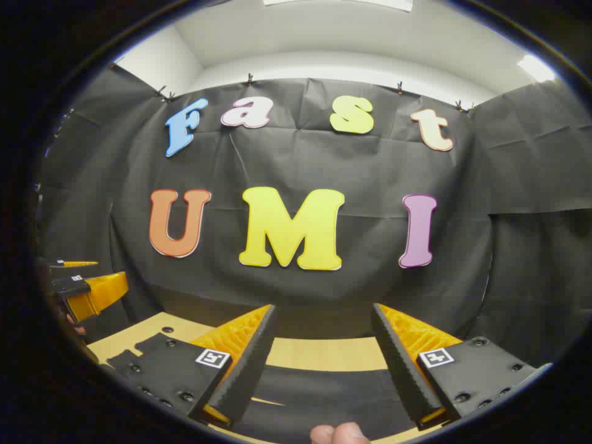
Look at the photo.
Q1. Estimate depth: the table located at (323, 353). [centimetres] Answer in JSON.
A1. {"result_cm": 54.9}

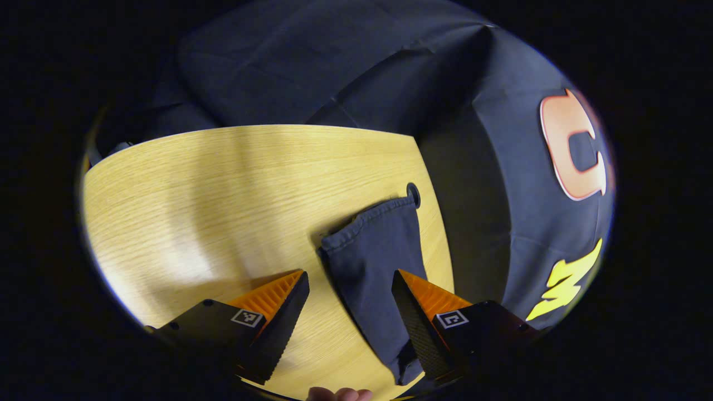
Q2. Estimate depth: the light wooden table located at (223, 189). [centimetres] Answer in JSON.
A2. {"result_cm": 10.8}

